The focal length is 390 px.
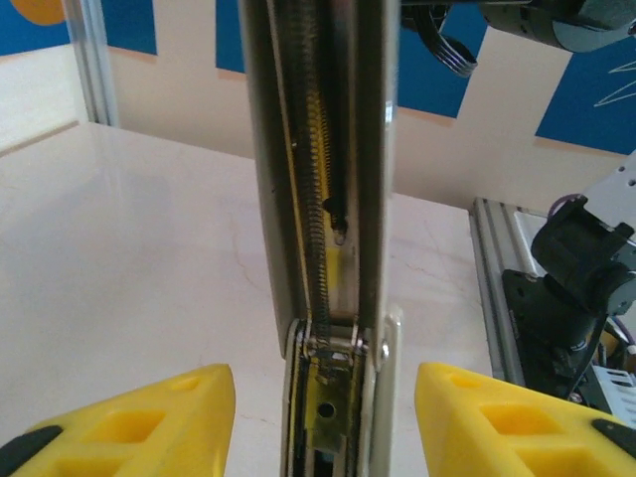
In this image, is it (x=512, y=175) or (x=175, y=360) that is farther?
(x=512, y=175)

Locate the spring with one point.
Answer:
(316, 229)

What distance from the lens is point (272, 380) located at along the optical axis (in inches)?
13.29

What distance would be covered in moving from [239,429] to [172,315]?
13.7 cm

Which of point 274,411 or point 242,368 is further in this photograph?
point 242,368

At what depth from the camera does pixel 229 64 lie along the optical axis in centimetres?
66.6

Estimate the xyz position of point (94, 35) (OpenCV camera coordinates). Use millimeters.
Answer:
(-391, -354, 676)

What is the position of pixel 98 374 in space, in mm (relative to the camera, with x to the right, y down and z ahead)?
(-181, 113, 320)

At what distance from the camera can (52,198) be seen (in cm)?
50.9

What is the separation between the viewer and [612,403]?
36.4 centimetres

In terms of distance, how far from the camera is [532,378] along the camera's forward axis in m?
0.370

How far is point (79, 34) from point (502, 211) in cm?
78.4

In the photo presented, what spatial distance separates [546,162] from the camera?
0.630m

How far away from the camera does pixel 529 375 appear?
37.3 centimetres

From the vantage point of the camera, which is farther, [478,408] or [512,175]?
[512,175]

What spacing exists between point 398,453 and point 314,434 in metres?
0.253

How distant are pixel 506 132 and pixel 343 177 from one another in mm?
646

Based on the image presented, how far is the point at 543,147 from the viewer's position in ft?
2.030
